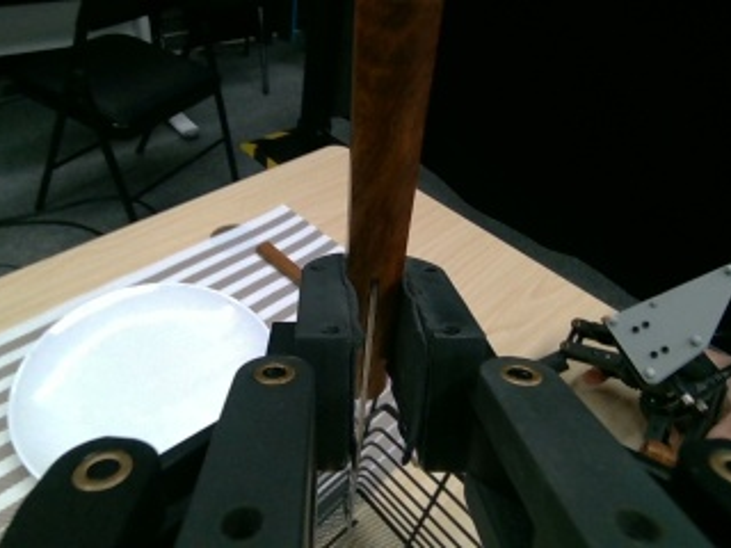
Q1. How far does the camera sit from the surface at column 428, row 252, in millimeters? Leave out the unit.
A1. 556

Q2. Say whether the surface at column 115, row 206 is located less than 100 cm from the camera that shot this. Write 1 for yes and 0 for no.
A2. 0

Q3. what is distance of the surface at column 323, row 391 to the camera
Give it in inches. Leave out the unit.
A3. 3.0

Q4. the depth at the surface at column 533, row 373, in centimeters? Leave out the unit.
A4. 7.3

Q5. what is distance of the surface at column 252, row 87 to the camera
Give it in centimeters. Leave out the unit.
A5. 212.1

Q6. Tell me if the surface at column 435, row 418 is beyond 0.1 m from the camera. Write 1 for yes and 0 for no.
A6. 0

